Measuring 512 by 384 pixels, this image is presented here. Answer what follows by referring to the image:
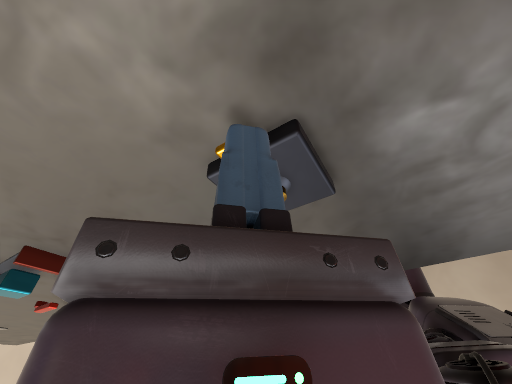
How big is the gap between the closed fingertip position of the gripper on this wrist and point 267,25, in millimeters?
83

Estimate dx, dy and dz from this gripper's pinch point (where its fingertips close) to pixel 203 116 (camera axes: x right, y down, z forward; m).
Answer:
(-0.036, -0.041, 0.061)

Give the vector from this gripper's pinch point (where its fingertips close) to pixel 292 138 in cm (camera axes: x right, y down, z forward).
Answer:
(3.7, -2.2, 5.9)

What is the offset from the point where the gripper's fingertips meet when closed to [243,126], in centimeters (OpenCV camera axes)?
(0.2, -1.0, -1.7)

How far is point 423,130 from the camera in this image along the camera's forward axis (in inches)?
8.16

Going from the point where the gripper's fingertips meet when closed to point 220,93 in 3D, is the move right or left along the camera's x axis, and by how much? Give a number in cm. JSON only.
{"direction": "left", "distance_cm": 1.9}

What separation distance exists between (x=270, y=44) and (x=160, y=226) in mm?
141

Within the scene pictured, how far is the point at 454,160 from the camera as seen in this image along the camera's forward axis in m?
0.238

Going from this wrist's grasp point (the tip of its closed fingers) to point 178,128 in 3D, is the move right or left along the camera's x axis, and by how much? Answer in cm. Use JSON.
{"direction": "left", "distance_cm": 5.9}

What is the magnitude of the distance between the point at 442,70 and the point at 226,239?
0.662ft

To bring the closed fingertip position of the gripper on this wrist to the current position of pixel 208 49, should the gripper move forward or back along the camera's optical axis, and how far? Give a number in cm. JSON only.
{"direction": "forward", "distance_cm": 2.3}

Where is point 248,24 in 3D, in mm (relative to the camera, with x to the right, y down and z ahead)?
(-5, -103, 142)

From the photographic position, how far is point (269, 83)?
171mm

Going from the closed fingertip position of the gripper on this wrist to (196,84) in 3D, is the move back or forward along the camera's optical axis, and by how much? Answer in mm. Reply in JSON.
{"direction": "forward", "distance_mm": 41}

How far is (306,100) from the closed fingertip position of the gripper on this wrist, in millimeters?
87

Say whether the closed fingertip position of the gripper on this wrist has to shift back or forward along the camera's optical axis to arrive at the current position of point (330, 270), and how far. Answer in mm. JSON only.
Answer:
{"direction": "back", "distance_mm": 62}

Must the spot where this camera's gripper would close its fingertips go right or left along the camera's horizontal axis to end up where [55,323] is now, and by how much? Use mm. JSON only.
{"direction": "left", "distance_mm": 33}

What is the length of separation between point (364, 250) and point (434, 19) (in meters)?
0.161

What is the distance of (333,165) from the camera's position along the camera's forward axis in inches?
9.42

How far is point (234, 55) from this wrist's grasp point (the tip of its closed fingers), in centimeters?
7.5
